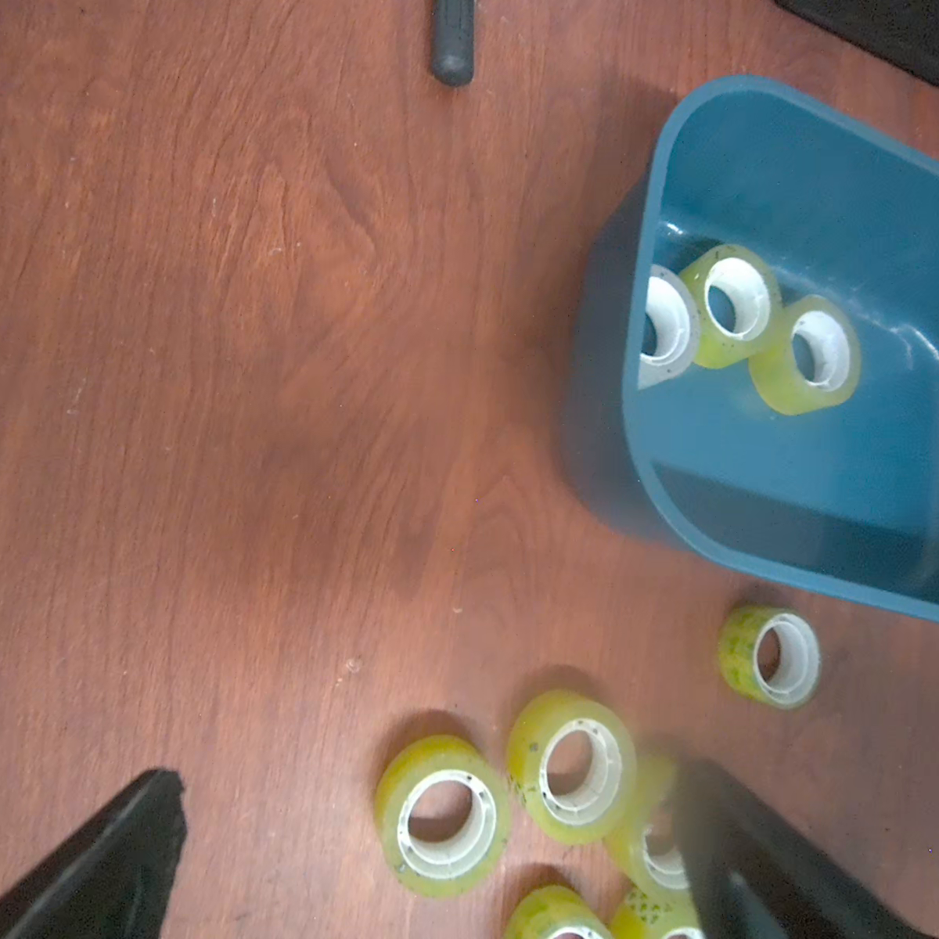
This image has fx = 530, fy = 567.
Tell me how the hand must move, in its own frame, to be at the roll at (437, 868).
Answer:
Right: 0.0 inches, then down: 4.4 inches, then forward: 1.9 inches
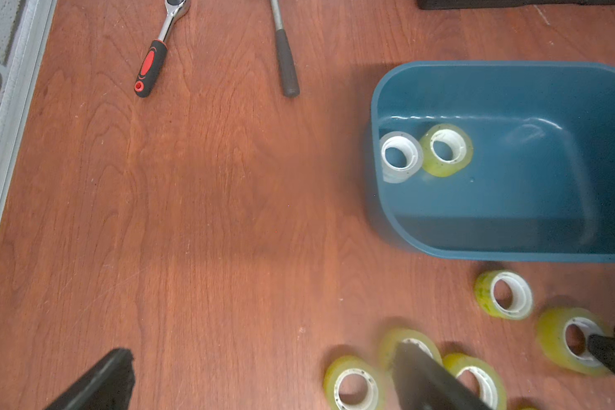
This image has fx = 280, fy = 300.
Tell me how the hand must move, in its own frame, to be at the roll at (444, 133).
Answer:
Right: 7.1 inches, then up: 0.5 inches, then forward: 8.6 inches
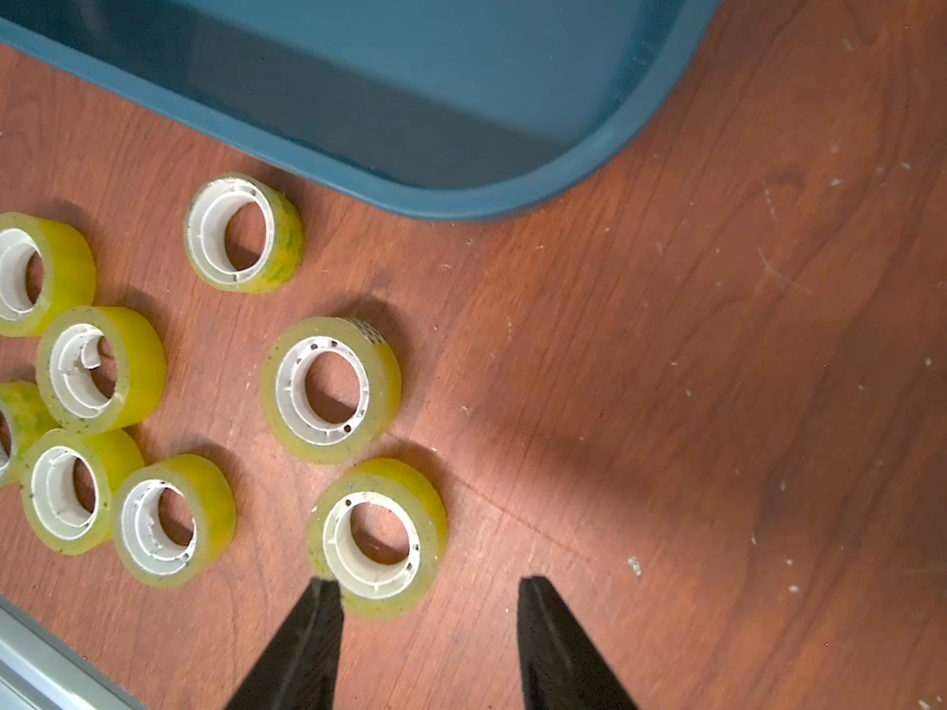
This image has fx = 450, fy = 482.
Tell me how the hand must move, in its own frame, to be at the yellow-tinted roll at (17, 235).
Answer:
Left: 6.9 inches, then up: 1.8 inches, then forward: 4.9 inches
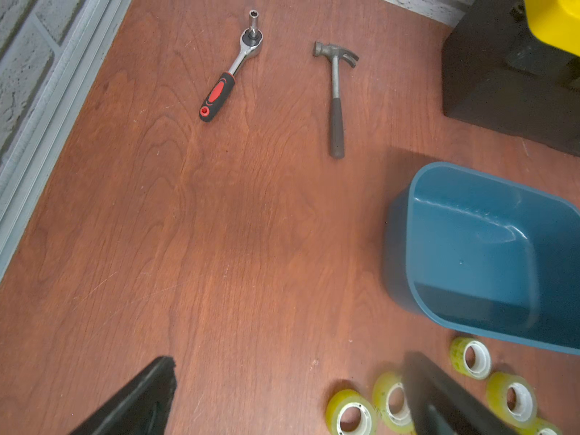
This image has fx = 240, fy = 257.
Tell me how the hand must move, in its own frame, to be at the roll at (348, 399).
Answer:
Right: 2.3 inches, then down: 6.8 inches, then forward: 3.3 inches
